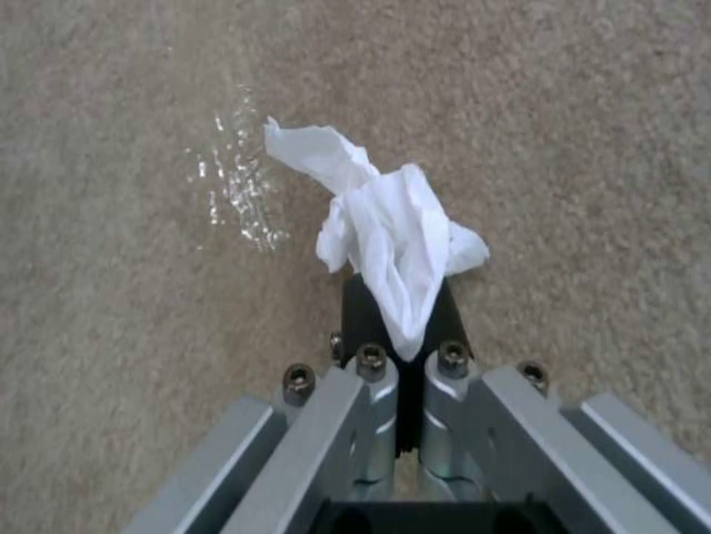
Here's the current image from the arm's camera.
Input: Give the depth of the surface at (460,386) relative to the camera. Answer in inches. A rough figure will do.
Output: Close to 4 in.
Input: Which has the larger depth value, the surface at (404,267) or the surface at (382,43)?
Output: The surface at (382,43) lies farther out.
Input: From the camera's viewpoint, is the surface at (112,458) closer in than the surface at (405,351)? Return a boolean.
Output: False
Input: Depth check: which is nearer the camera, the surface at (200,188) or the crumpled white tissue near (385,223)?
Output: The crumpled white tissue near (385,223) is nearer the lens.
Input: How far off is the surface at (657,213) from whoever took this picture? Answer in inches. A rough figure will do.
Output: Estimated at 5 in.
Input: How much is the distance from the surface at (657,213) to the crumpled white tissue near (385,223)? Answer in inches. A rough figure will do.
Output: 3 in or so.
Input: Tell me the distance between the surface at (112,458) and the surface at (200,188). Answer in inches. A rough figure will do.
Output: ~4 in
